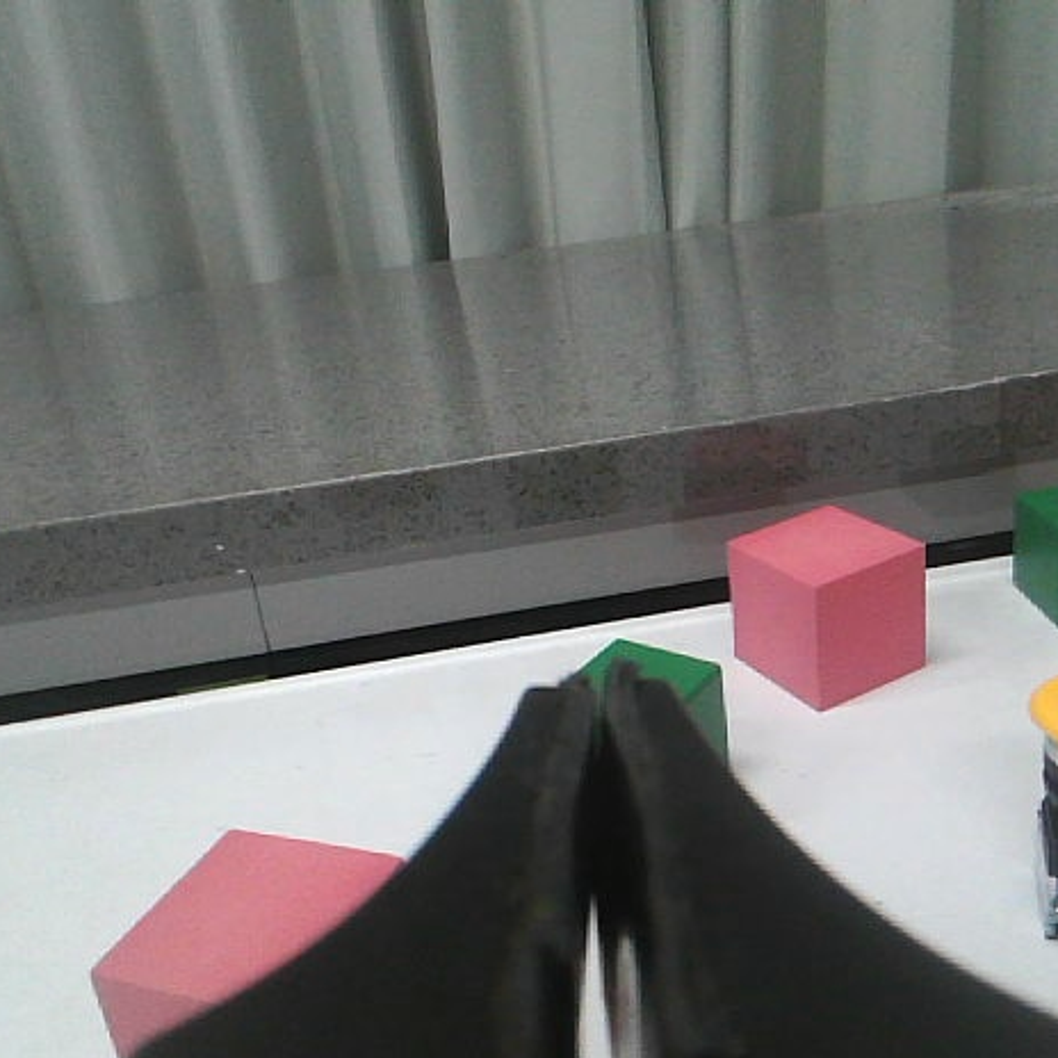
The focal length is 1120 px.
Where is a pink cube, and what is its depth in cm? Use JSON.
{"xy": [828, 587], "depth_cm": 45.1}
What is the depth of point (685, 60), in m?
1.078
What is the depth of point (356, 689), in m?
0.528
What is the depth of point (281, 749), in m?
0.489
